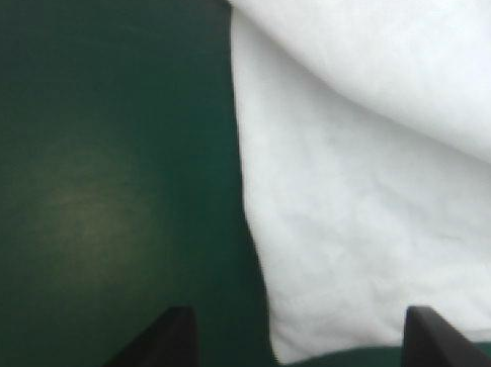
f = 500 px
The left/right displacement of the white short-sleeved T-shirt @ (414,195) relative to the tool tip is 1.2 inches to the right.
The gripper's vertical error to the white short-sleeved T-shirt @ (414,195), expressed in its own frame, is 1.0 inches up.
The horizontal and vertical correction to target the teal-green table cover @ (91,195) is 2.3 inches to the left and 1.1 inches up.
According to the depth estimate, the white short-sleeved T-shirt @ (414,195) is 5.5 inches from the camera.
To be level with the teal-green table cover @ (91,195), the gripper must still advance 1.2 inches.
